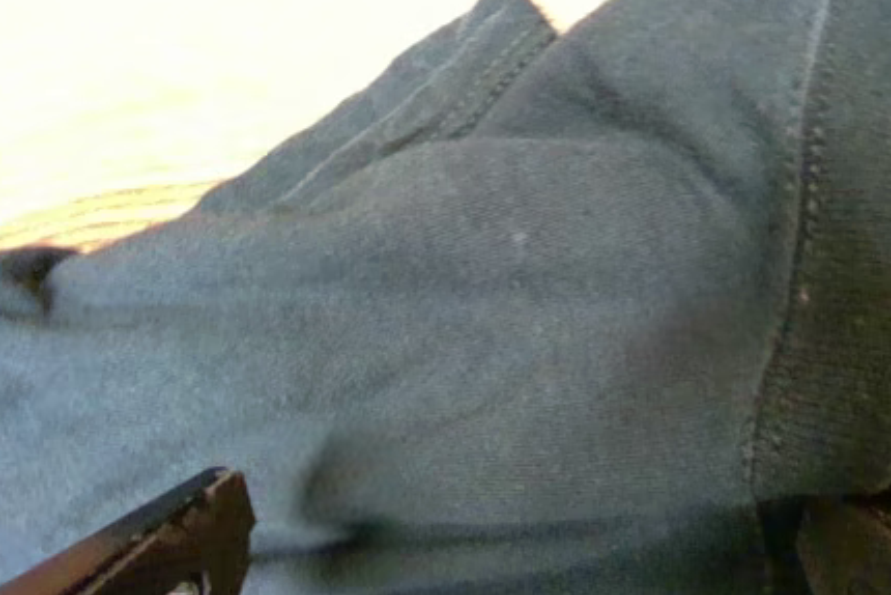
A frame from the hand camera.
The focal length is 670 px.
the cloth located at x=645, y=285 lateral side	right
Fingers up or down in cam image for the cloth located at x=645, y=285	up
end effector to the cloth located at x=645, y=285 axial	2.0 centimeters
